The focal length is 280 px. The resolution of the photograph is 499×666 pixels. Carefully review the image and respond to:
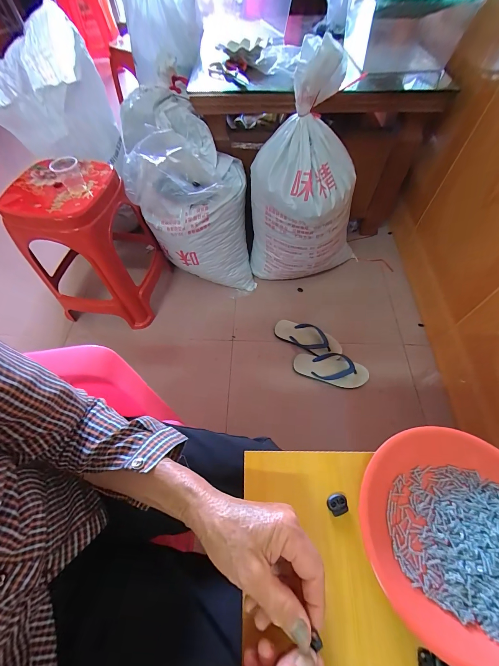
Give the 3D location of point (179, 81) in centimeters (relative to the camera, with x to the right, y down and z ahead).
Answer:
(-21.1, -76.3, 84.4)

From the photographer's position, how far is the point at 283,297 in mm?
1060

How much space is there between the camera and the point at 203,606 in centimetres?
32.4

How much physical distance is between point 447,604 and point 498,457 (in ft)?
0.506

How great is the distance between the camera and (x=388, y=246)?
116.8 centimetres

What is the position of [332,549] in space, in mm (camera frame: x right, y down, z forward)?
(87, 225, 290)

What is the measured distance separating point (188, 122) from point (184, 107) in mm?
42

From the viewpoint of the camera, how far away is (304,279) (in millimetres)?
1086

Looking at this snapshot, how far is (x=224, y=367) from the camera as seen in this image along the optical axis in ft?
3.040

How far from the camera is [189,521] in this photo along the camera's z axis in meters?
0.262

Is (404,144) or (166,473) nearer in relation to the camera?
(166,473)

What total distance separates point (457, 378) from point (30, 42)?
152.2cm

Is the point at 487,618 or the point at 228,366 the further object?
the point at 228,366

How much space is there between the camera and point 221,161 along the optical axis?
853mm

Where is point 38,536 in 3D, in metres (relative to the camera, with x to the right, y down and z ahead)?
(-0.214, 0.206, 0.281)

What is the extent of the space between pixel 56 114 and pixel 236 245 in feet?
2.017

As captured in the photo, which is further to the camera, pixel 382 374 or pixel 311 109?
pixel 382 374

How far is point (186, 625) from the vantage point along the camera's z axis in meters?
0.311

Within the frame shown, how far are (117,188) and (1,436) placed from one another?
720 millimetres

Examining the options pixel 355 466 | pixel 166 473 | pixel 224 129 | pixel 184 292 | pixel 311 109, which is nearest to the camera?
pixel 166 473

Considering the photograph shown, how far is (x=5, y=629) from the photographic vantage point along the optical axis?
9.98 inches

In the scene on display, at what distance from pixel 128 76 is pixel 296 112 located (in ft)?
5.243

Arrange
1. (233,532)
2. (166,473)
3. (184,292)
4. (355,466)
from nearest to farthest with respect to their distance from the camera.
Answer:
1. (233,532)
2. (166,473)
3. (355,466)
4. (184,292)
